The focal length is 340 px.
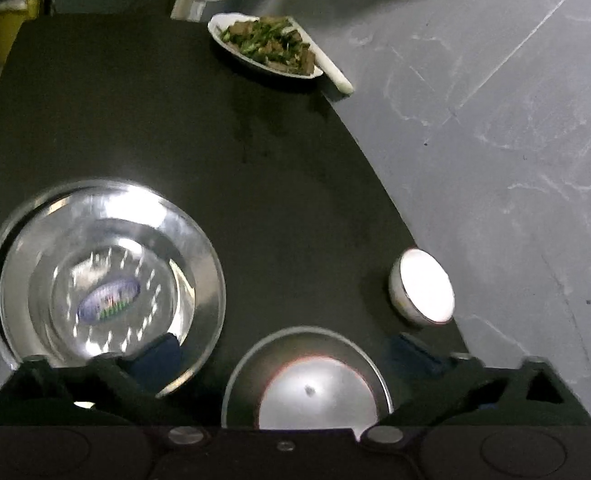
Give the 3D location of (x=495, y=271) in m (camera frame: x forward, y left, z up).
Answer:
(0.350, -0.236, -0.035)

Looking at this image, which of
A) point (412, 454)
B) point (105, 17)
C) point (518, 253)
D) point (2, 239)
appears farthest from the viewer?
point (105, 17)

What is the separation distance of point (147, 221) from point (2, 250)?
114 mm

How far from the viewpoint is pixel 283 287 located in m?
0.295

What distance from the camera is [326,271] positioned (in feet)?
1.081

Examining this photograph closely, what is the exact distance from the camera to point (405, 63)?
40.3 cm

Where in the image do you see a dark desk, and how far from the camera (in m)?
(282, 179), 0.370 m

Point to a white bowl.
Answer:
[314, 397]

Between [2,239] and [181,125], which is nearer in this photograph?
[2,239]

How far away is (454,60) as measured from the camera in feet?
1.135

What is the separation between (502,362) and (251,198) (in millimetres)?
355

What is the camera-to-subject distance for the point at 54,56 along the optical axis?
0.993ft

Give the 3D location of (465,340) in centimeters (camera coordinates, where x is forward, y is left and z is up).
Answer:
(38.7, -22.0, -12.7)

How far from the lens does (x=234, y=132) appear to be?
376 millimetres

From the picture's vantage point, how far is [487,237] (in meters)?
0.354

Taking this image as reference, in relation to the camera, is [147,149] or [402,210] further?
[402,210]

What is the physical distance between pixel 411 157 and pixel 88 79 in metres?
0.417

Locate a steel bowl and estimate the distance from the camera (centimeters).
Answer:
[250,365], 19.3 centimeters

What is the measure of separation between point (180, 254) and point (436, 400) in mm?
208

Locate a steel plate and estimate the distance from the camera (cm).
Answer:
[305,347], 21.5 cm

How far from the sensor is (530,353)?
1.026 ft
